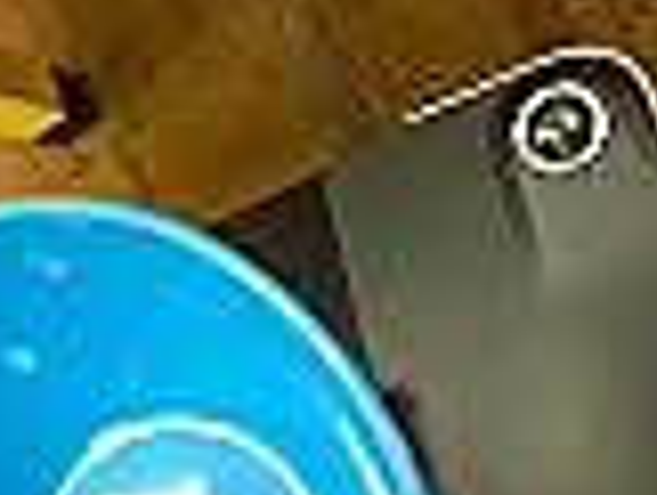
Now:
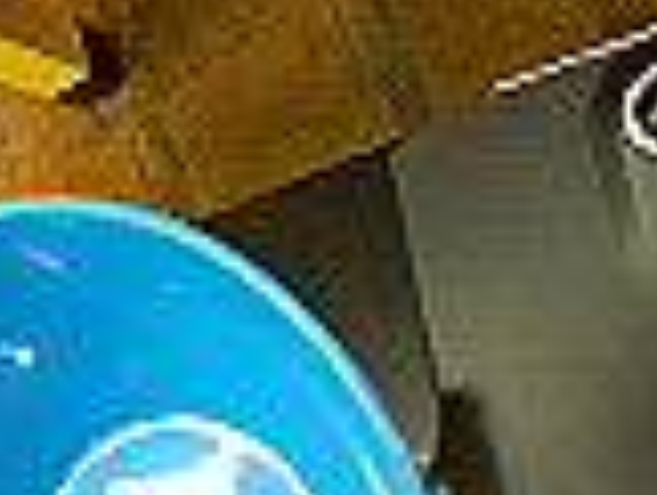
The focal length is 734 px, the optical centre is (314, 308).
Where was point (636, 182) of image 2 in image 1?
[531, 198]
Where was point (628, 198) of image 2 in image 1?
[524, 213]
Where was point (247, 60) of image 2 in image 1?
[209, 95]
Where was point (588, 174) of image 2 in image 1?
[490, 193]
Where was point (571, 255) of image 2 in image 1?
[480, 266]
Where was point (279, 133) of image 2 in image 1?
[242, 162]
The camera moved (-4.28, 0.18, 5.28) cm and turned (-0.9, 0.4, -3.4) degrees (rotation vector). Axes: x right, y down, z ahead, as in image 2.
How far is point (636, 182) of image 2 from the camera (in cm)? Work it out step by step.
Match in image 1: (531, 198)
Lens distortion: small
With the camera's turn undone = (531, 198) rotated by (0.9, -0.4, 3.4) degrees = (532, 199)
Disparity in x = 532 - 636 = -104 px
Pixels from centre = 532 - 314 = 218 px
Depth = (focal length * move right - pixels from centre * move ahead) / disparity = (734 * (-4.28) - 218 * 5.28) / (-104) = (-3141.52 - 1151.04) / (-104) = -4292.56 / (-104) = 41.3 cm
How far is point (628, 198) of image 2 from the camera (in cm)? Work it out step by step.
Match in image 1: (524, 213)
Lens distortion: small
With the camera's turn undone = (524, 213) rotated by (0.9, -0.4, 3.4) degrees = (524, 214)
Disparity in x = 524 - 628 = -104 px
Pixels from centre = 524 - 314 = 210 px
Depth = (focal length * move right - pixels from centre * move ahead) / disparity = (734 * (-4.28) - 210 * 5.28) / (-104) = (-3141.52 - 1108.8) / (-104) = -4250.32 / (-104) = 40.9 cm
